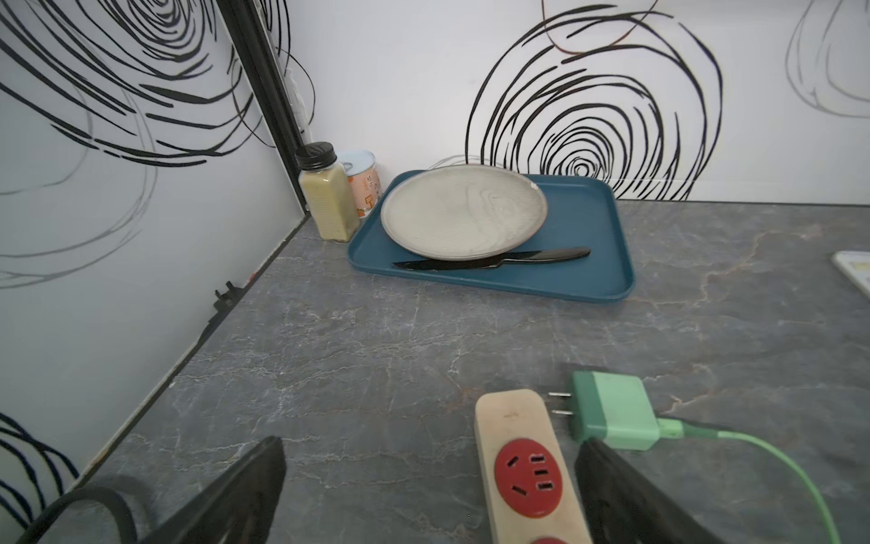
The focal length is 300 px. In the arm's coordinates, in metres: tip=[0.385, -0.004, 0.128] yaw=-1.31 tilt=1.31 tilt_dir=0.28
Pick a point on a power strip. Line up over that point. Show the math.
Power strip: at (526, 475)
Going straight down, the gripper lands at: (449, 536)
Error right in the picture ≈ 0.046 m
Error up in the picture ≈ 0.020 m
Picture right, in the arm's axes = (cos(yaw), sin(yaw)) = (cos(-1.31), sin(-1.31)) = (0.258, -0.966)
Picture up, in the arm's axes = (-sin(yaw), cos(yaw)) = (0.966, 0.258)
Move = error right × picture right + error up × picture up = 0.046 × (0.258, -0.966) + 0.020 × (0.966, 0.258) = (0.031, -0.039) m
Goal = tip + move = (0.385, -0.004) + (0.031, -0.039) = (0.416, -0.043) m
Distance to move = √(0.031² + (-0.039)²) = 0.050 m
Lined up to begin with (within 0.02 m)? 0.050 ≥ 0.02, so no
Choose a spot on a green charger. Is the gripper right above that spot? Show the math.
Green charger: at (611, 410)
Going straight down, the gripper lands at: (449, 536)
Error right in the picture ≈ 0.108 m
Error up in the picture ≈ 0.053 m
Picture right, in the arm's axes = (cos(yaw), sin(yaw)) = (cos(-1.31), sin(-1.31)) = (0.258, -0.966)
Picture up, in the arm's axes = (-sin(yaw), cos(yaw)) = (0.966, 0.258)
Move = error right × picture right + error up × picture up = 0.108 × (0.258, -0.966) + 0.053 × (0.966, 0.258) = (0.079, -0.091) m
Goal = tip + move = (0.385, -0.004) + (0.079, -0.091) = (0.464, -0.095) m
Distance to move = √(0.079² + (-0.091)²) = 0.121 m
Lined up (within 0.02 m)? 0.121 ≥ 0.02, so no
